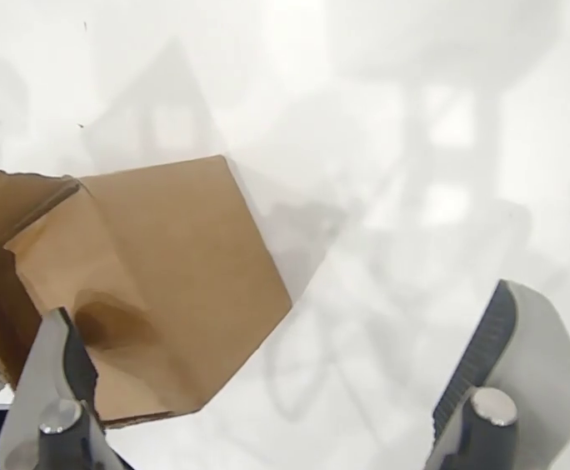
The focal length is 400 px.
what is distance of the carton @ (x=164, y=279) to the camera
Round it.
0.12 m
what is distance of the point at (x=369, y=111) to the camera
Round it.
0.15 m
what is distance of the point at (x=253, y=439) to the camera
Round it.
0.22 m
